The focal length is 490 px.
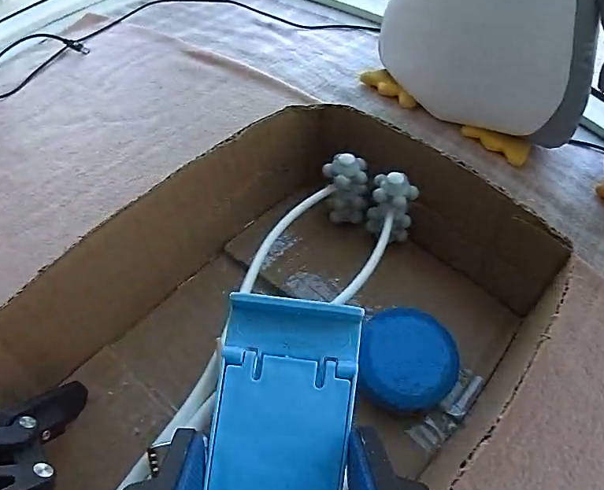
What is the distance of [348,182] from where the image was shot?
24.9 cm

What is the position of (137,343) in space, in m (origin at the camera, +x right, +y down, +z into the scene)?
(-0.082, 0.048, 0.228)

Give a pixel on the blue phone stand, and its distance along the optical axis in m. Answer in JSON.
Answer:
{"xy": [284, 447], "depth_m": 0.112}

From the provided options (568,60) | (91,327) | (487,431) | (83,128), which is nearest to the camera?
(487,431)

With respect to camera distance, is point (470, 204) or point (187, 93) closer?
point (470, 204)

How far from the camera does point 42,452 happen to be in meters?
0.15

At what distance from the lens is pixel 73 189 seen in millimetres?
305

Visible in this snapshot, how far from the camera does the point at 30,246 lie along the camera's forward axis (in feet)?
0.89

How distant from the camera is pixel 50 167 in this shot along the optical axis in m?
0.32

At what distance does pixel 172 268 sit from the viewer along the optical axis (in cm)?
24.4

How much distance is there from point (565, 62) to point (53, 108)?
40.4 cm

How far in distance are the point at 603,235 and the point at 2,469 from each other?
0.38 meters

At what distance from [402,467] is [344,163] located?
0.490ft

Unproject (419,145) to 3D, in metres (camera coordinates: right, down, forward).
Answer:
(0.060, -0.053, 0.243)

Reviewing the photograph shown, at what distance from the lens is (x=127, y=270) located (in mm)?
219

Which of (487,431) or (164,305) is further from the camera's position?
(164,305)

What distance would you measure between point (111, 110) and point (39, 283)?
0.23m

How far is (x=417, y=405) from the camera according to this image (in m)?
0.20
